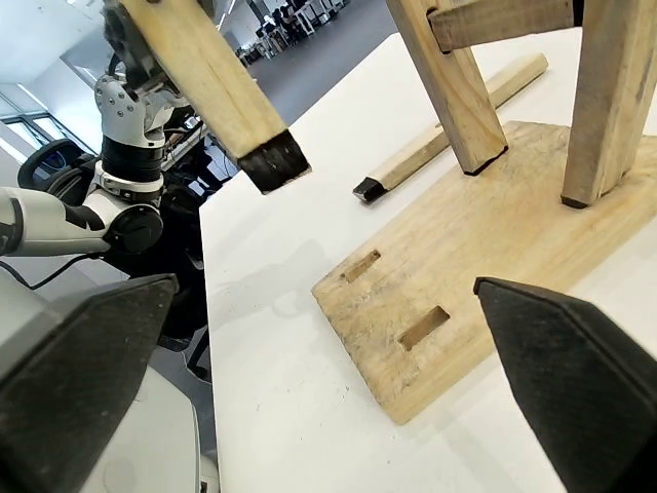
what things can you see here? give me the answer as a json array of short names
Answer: ["wooden board", "wooden legs", "white table", "white robot arm", "black gripper fingers", "office desks in the background"]
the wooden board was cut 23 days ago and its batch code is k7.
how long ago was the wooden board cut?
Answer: 23 days ago
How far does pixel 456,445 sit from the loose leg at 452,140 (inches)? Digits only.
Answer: 9
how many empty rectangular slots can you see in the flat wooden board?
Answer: two
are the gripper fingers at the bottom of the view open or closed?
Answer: open
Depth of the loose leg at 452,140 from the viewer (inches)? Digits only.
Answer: 10
